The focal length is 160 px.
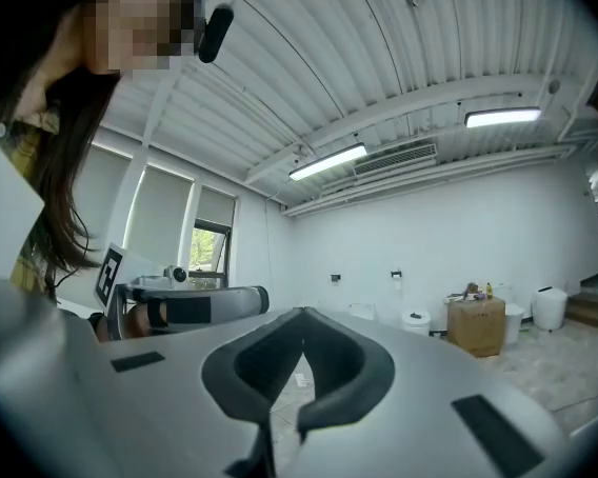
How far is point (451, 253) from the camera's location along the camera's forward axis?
1837 millimetres

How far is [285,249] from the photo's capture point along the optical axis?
139.14 inches

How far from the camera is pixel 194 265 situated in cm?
233.6

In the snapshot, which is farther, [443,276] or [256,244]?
[256,244]

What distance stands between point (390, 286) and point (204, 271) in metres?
3.10

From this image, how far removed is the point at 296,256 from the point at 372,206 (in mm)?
1960

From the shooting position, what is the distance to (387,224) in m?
2.55

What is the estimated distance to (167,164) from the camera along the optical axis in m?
1.80

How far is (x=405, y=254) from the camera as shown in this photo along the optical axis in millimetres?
2288

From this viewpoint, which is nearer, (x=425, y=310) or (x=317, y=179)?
(x=425, y=310)

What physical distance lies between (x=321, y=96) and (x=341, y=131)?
1.422 feet

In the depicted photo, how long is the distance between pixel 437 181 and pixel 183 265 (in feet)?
13.47

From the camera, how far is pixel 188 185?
2163 mm

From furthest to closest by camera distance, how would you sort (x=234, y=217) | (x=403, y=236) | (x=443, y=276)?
1. (x=234, y=217)
2. (x=403, y=236)
3. (x=443, y=276)

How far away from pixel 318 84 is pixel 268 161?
50.73 inches

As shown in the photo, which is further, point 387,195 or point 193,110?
point 387,195

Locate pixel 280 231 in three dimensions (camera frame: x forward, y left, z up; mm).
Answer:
(3495, 410, 172)

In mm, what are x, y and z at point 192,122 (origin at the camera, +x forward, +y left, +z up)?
(1465, 1330, 1409)

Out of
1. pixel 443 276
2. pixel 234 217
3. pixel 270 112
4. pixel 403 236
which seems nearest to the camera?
pixel 270 112

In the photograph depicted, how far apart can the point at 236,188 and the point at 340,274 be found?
2.52 meters

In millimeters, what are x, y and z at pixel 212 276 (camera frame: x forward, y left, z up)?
(2473, 1456, -635)

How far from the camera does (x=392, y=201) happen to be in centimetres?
255.3

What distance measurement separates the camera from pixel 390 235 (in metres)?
2.50
